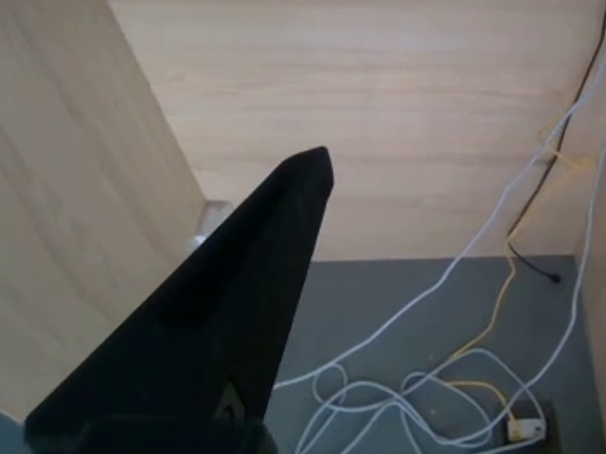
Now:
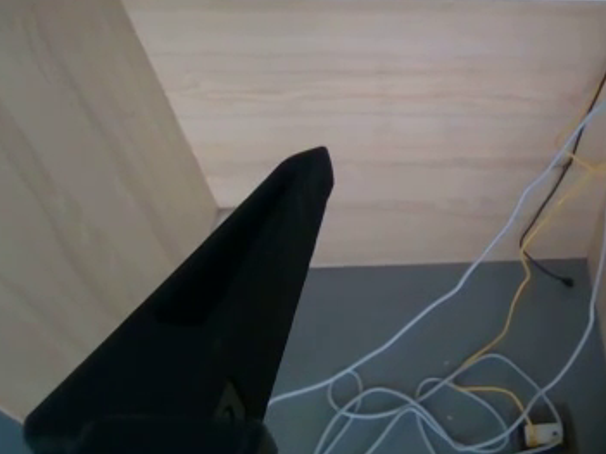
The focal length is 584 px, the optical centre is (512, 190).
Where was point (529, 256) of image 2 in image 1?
[516, 252]
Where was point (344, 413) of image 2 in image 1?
[328, 406]
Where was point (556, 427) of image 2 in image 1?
[539, 422]
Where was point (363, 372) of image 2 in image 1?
[348, 365]
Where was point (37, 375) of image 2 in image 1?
[11, 361]
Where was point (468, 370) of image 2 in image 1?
[453, 364]
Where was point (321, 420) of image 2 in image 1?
[306, 413]
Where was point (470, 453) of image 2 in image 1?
[452, 447]
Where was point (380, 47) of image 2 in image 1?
[363, 41]
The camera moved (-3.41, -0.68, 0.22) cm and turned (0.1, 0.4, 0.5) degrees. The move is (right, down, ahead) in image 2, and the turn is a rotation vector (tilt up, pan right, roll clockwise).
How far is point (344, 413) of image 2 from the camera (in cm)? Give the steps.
Match in image 1: (328, 406)
Lens distortion: small
Corrected for the turn = (328, 406) rotated by (-0.1, -0.4, -0.5) degrees = (325, 409)
Disparity in x = 325 - 344 = -19 px
Pixels from centre = 325 - 512 = -187 px
Depth = (focal length × move right - pixels from centre × move ahead) / disparity = (584 × (-3.41) - (-187) × 0.22) / (-19) = (-1991.44 - (-41.14)) / (-19) = -1950.3 / (-19) = 102.6 cm
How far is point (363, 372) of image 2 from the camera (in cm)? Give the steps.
Match in image 1: (348, 365)
Lens distortion: small
Corrected for the turn = (348, 365) rotated by (-0.1, -0.4, -0.5) degrees = (345, 368)
Disparity in x = 345 - 363 = -18 px
Pixels from centre = 345 - 512 = -167 px
Depth = (focal length × move right - pixels from centre × move ahead) / disparity = (584 × (-3.41) - (-167) × 0.22) / (-18) = (-1991.44 - (-36.74)) / (-18) = -1954.7 / (-18) = 108.6 cm
